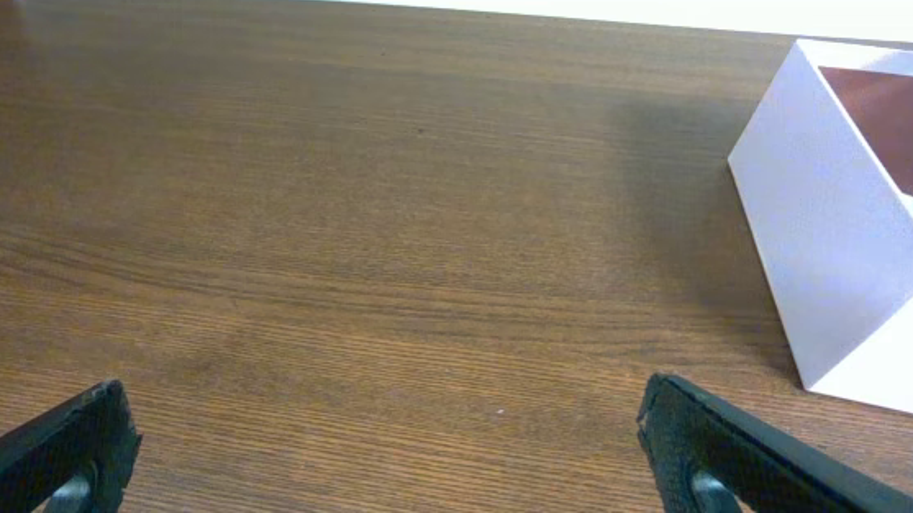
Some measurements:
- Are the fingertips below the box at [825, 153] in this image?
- yes
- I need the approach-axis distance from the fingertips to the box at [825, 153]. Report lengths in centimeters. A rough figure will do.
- around 19 cm
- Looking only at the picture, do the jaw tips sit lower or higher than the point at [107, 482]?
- higher
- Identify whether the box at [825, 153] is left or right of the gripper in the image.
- right
